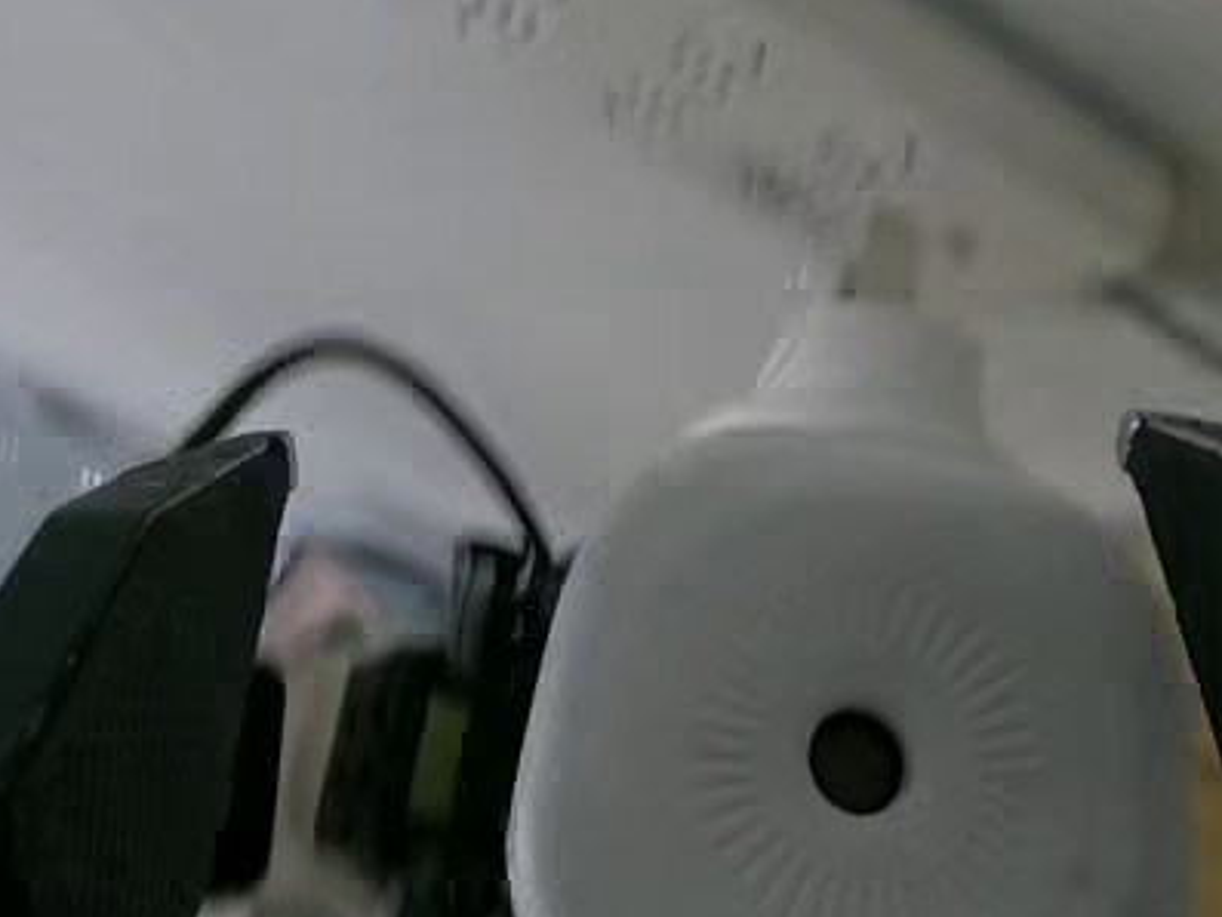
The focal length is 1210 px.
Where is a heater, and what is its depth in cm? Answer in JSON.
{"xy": [857, 755], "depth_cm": 8.7}
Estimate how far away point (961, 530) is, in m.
0.087
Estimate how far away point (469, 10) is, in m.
0.286
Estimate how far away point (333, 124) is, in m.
0.432
